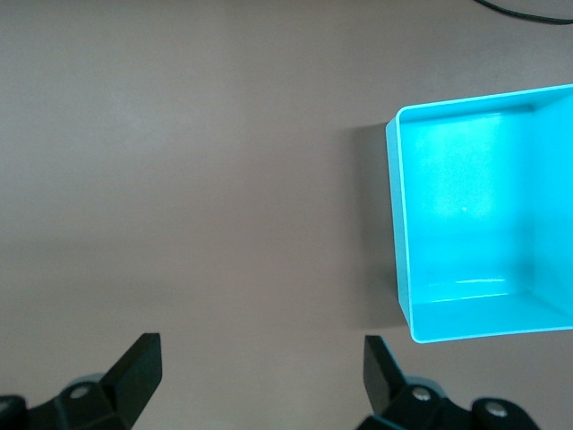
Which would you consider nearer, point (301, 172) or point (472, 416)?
point (472, 416)

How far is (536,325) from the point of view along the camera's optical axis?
0.457 metres

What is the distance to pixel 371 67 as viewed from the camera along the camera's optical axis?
1.681ft

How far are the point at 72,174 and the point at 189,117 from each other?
21.5 cm

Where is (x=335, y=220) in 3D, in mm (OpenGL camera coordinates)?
(74, -7, -551)

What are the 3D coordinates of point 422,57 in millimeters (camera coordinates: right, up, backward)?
(197, 234, -507)

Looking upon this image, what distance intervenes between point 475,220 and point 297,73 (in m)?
0.357

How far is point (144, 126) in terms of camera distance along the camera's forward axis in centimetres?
53.8

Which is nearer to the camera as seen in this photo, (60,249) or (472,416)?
(472,416)

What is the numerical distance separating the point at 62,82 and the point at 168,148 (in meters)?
0.192

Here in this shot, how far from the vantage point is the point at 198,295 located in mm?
578

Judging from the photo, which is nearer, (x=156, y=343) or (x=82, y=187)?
(x=156, y=343)

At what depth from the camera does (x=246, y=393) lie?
0.603m

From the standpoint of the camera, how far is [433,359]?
57.8 cm

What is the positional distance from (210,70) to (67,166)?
27.8 centimetres

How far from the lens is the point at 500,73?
0.507 meters

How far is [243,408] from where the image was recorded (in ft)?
1.992

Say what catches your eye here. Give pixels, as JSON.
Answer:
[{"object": "bin", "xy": [400, 260]}]
